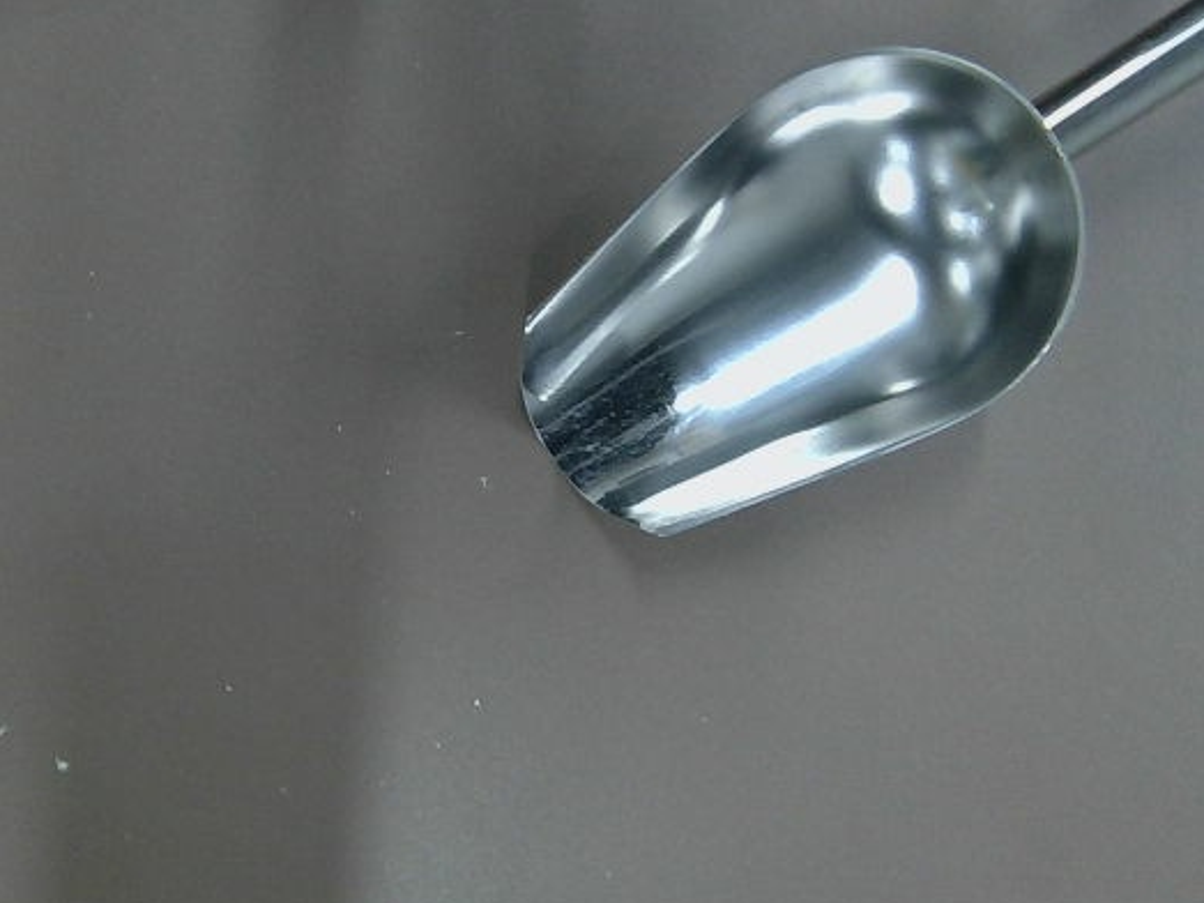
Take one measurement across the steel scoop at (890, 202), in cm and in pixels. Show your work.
Actual size ≈ 9.5 cm
Opposite edges: (837, 62), (972, 415)
Size in pixels = √((972 - 837)² + (415 - 62)²) = 378 px
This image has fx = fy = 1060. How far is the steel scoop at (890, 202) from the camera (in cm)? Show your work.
Distance from the camera = focal length · actual size / size in pixels = 1060 · 9.5 / 378 = 26.6 cm
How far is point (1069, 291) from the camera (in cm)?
26.3
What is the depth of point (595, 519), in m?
0.303
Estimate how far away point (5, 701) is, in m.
0.298
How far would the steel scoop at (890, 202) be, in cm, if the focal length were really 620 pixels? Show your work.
Distance from the camera = focal length · actual size / size in pixels = 620 · 9.5 / 378 = 15.6 cm
